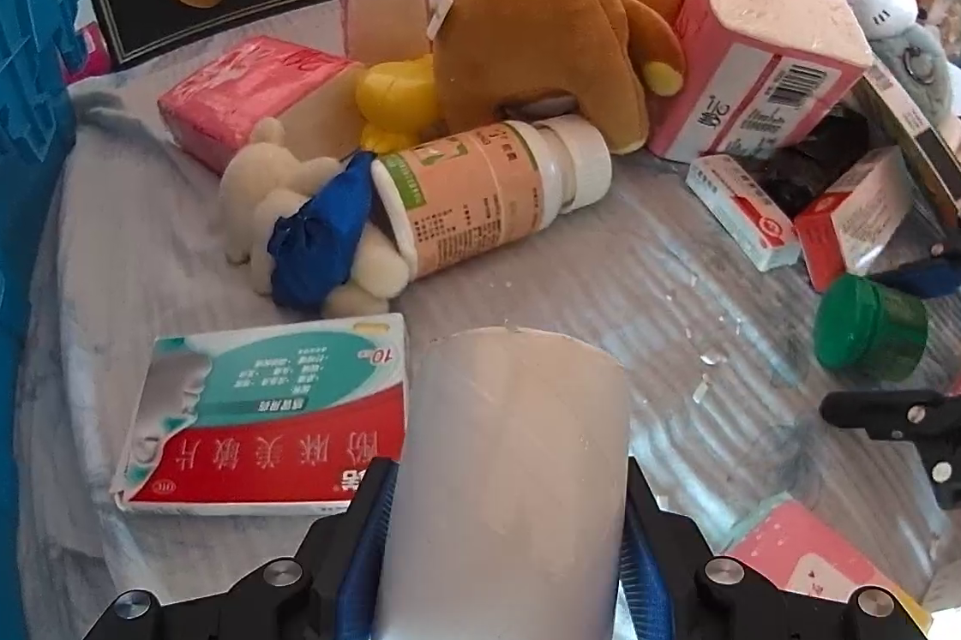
[request] If something is placed just right of the green jar in the picture, is it on the side of the green jar that faces the tan pill bottle seen at <490, 194>?
[reply] no
[request] Answer false or true: the white cardboard tube is to the right of the green jar.
[reply] false
[request] If a pointer landed on the white cardboard tube when it was meant for the white plush, which direction would correct it, right or left?
[reply] left
[request] Looking at this photo's reflection in a mirror, which side of the picture is the white plush on, right or left?
[reply] right
[request] Say the red-and-green medicine box seen at <267, 416> is blown rightward. Does it drift toward the middle or the edge of the image?
[reply] the middle
